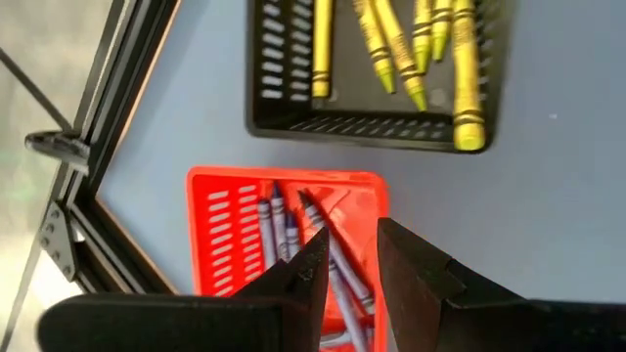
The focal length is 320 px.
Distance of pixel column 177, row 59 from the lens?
24.1 centimetres.

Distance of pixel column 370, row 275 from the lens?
20.2 centimetres.

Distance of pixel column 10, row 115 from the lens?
178.1 centimetres.

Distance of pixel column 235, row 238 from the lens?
20.9 centimetres.

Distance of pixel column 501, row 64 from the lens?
11.5 centimetres.

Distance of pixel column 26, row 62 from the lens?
160.8 centimetres.

